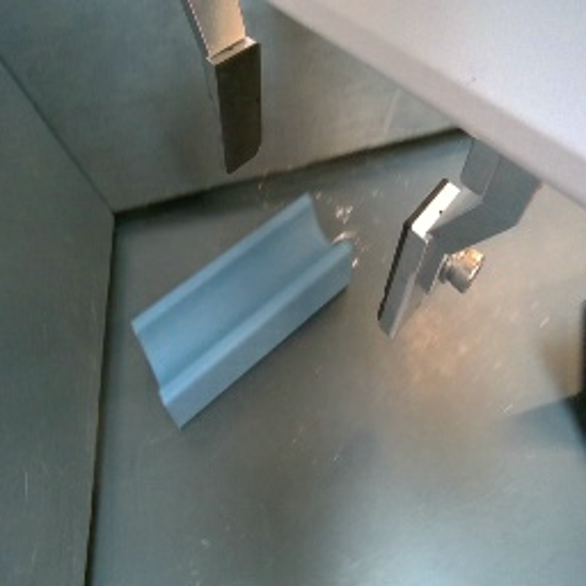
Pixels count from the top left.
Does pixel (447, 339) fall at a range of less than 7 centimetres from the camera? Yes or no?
No
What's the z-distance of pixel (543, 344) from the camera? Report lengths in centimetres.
Estimated at 17.1 centimetres.
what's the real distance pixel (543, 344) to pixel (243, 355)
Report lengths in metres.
Roughly 0.144 metres.
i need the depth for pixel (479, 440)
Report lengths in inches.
I'd say 6.0 inches.
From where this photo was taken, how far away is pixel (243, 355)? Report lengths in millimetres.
Roughly 161 millimetres from the viewpoint.
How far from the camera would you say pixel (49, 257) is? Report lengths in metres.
That's 0.168 metres.
